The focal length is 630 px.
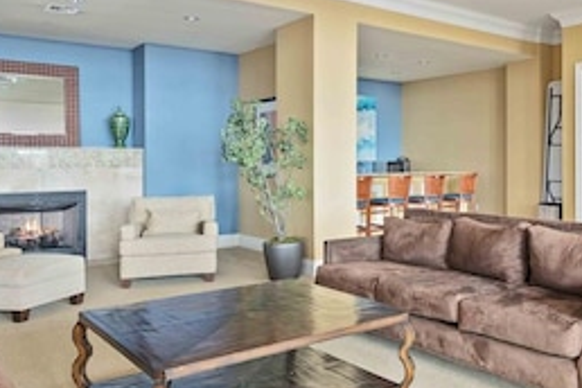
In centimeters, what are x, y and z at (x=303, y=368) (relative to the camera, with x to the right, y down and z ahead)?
(10, 85, 323)

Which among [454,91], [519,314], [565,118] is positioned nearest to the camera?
[519,314]

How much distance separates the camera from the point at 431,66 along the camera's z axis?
9.04 meters

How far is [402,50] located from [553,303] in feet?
18.1

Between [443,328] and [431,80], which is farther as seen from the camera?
[431,80]

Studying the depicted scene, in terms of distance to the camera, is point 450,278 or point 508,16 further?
point 508,16

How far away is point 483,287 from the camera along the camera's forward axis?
341 cm

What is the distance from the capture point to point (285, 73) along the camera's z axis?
667 centimetres

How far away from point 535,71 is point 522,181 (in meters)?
1.52

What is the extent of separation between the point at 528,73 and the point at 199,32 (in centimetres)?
414

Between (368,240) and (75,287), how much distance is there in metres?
2.42

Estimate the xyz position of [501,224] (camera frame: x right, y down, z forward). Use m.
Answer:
(1.34, 0.20, 3.78)

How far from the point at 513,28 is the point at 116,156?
504cm

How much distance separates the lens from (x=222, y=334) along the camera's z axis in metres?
2.73

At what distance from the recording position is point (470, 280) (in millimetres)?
3615

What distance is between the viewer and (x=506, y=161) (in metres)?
8.51

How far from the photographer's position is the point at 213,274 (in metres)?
6.51

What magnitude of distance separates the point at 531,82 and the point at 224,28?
3936mm

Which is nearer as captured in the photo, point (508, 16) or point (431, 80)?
point (508, 16)

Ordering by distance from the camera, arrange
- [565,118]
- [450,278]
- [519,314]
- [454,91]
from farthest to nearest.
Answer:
[454,91], [565,118], [450,278], [519,314]

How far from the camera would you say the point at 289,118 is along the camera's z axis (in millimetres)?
6365

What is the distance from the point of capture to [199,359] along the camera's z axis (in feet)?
7.99

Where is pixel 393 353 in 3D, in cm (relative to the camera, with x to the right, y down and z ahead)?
(64, 94, 376)
